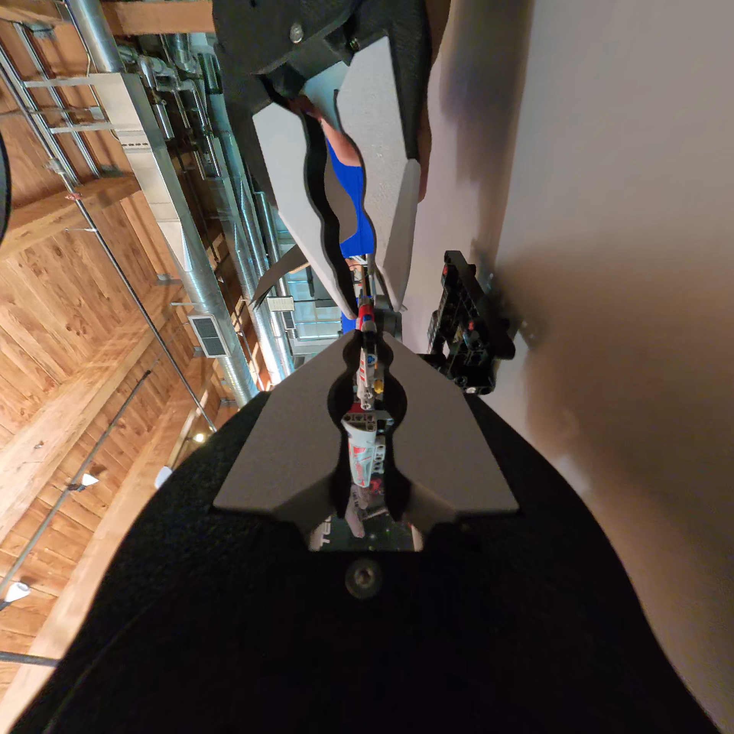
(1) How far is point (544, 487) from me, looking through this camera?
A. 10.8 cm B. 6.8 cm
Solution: B
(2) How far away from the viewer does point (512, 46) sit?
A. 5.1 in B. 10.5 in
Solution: A
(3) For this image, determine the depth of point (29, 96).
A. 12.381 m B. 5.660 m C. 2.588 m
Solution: C
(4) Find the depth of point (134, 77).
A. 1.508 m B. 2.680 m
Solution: B
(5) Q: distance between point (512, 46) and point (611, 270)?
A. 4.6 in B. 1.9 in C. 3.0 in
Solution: A
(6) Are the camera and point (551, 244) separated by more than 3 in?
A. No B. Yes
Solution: B
